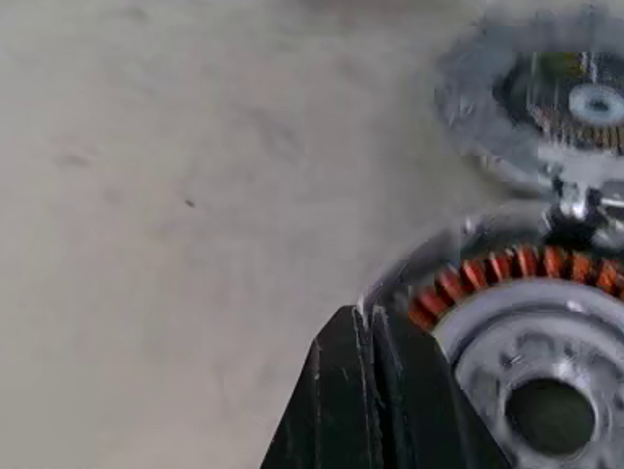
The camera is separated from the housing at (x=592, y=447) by 11.8 centimeters.
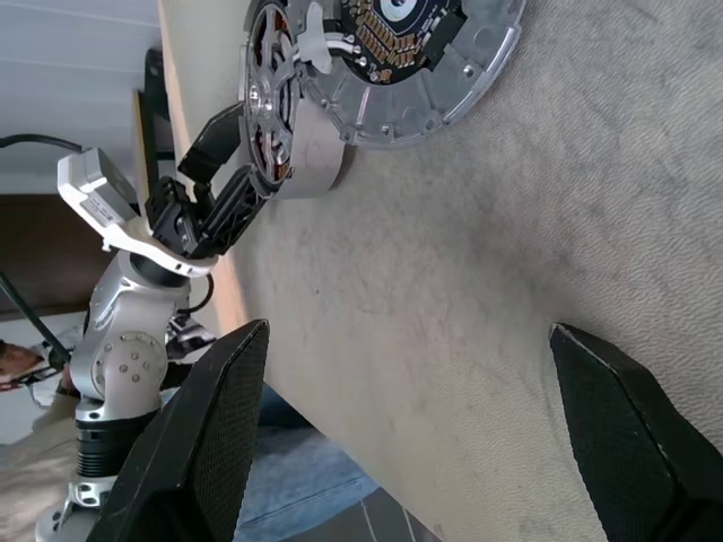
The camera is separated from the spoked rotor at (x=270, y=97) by 19.5 centimeters.
